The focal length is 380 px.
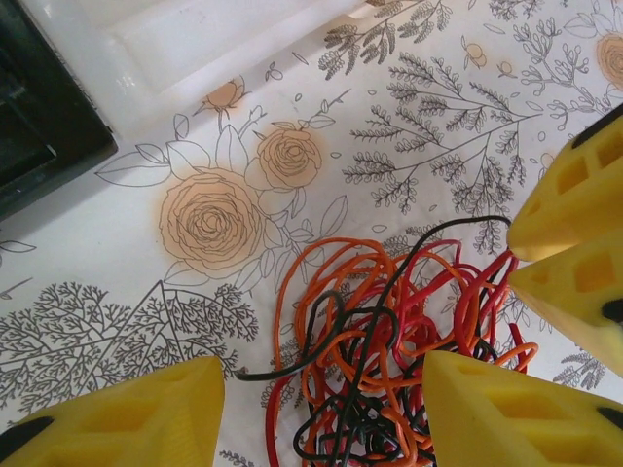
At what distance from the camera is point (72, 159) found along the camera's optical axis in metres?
0.102

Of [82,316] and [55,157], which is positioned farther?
[82,316]

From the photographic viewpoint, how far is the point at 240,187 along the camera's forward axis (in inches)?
5.93

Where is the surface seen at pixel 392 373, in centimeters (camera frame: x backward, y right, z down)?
(-14.9, 3.1, 5.5)

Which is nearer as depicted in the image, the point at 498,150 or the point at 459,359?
the point at 459,359

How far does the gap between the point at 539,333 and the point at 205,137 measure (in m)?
0.173

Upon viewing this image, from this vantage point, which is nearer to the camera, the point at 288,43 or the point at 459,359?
the point at 459,359

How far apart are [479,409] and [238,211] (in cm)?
11.0

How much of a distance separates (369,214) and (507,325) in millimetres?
82

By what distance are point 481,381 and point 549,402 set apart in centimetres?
1.1

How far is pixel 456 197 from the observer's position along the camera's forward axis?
0.178 metres

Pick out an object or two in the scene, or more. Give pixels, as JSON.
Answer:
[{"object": "cables", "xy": [389, 331]}]

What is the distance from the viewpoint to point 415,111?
0.592ft

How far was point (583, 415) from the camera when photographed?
2.41 inches

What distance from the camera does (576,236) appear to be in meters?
0.114

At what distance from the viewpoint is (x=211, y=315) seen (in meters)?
0.139

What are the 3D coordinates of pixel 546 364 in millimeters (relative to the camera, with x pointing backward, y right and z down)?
(-175, 108, 61)

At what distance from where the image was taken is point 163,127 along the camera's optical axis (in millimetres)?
146
